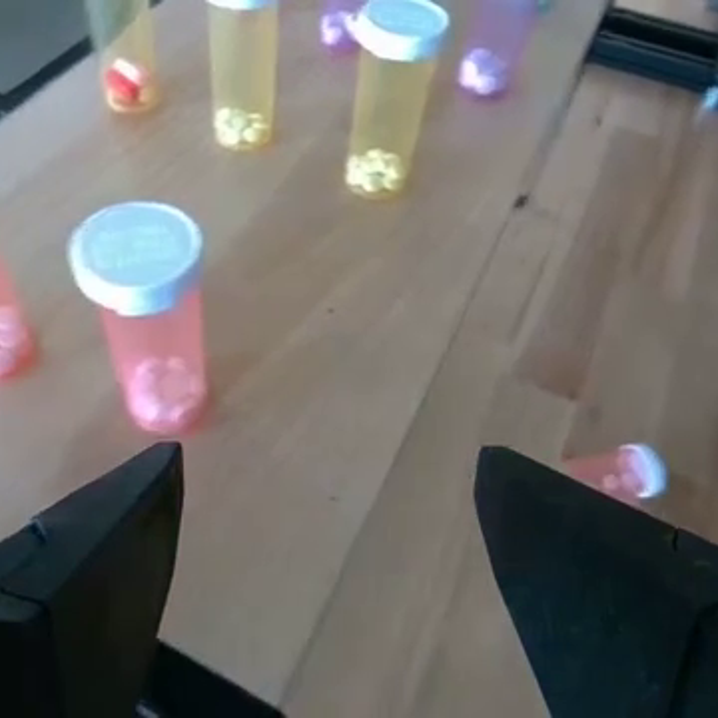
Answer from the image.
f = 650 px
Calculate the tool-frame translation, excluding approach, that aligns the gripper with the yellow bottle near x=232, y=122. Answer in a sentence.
The gripper should go 3.0 cm left and 5.8 cm up.
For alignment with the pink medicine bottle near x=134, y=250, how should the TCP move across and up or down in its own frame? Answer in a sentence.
Shift 4.1 cm left and 3.2 cm up.
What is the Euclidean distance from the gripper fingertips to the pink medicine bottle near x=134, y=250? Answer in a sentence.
I'd put it at 6.3 cm.
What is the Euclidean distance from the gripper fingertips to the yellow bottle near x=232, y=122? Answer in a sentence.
I'd put it at 18.1 cm.
